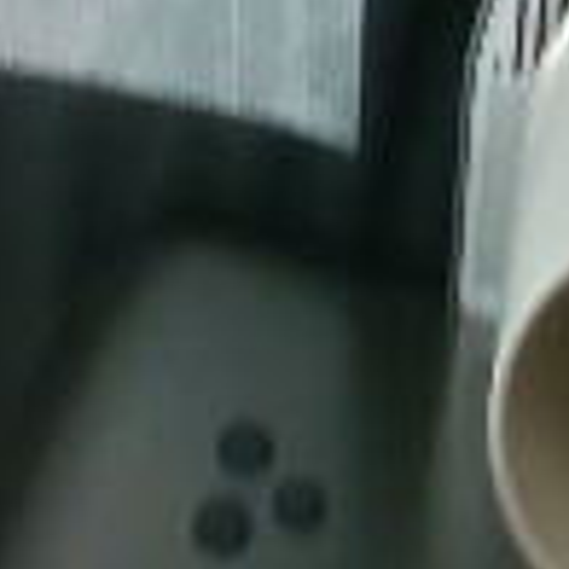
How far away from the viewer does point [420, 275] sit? About 45.7 cm.
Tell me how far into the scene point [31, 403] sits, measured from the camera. About 44.5 cm.
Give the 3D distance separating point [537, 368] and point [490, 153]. About 6.2 cm.
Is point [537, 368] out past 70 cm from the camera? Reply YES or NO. NO.
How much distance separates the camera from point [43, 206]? About 50.2 cm.
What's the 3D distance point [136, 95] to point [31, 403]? About 7.7 cm.
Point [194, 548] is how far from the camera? About 38.7 cm.
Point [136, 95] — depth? About 47.3 cm.
